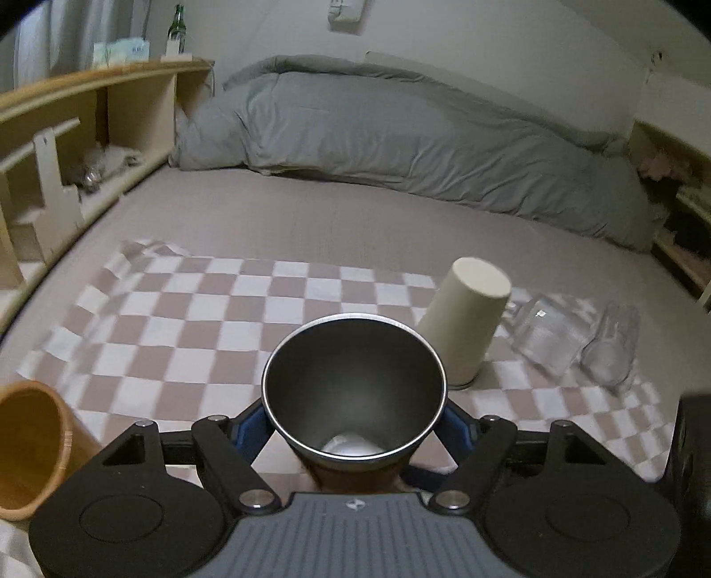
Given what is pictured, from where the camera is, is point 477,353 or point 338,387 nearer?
point 338,387

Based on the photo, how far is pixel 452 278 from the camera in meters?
0.260

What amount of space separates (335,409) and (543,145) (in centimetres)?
129.6

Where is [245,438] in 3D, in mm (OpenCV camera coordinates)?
(-38, 40, 107)

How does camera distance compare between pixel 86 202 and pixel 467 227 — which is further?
pixel 467 227

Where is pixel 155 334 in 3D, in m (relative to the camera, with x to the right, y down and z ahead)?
(-0.192, 0.010, 0.278)

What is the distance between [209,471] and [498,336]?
36.3 cm

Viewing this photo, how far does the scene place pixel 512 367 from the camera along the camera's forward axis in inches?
13.22

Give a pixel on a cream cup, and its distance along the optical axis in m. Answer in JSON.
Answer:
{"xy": [466, 324], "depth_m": 0.265}

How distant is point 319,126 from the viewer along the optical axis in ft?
2.543

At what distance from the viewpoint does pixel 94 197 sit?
51.2cm

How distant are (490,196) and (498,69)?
640 mm

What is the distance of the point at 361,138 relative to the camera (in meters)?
0.807

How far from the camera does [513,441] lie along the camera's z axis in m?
0.085

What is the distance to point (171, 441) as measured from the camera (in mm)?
87

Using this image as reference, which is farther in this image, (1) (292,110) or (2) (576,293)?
(1) (292,110)

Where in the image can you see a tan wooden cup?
(30, 448)

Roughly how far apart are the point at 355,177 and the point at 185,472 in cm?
84.2

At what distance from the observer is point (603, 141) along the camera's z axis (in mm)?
1072
